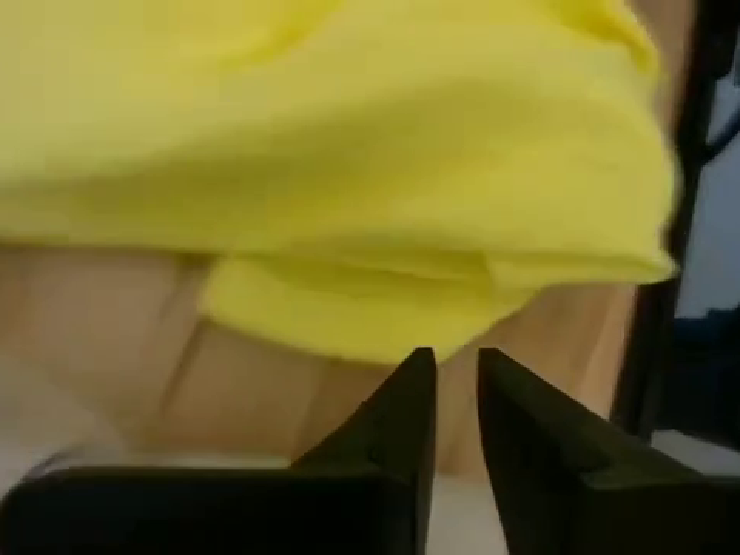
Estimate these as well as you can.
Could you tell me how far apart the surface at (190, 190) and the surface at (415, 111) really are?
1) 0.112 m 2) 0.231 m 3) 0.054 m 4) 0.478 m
3)
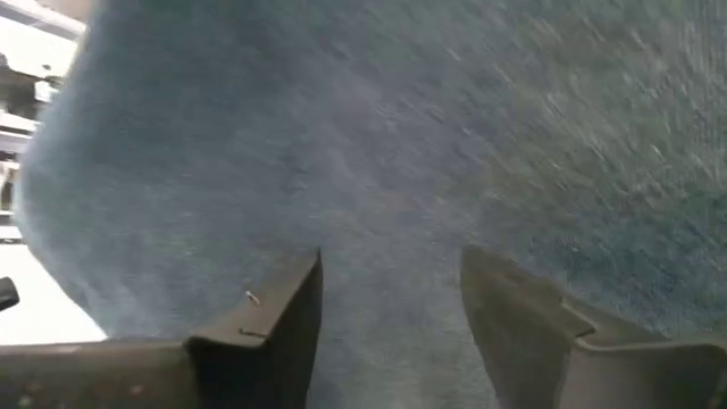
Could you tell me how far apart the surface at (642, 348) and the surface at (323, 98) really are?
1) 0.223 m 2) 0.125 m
2)
